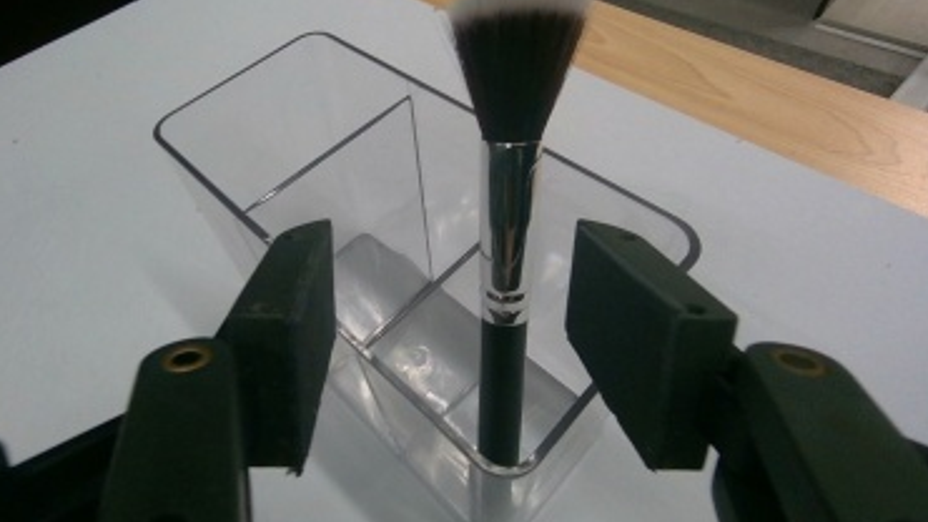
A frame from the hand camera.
### Should a centred tool travel towards or away from the left side of the frame to grab the organizer seen at (319, 136)?
A) away from
B) towards
B

### Sorting the image centre and the organizer seen at (319, 136) by x descending, which comes first, the object or the centre?
A) the object
B) the centre
B

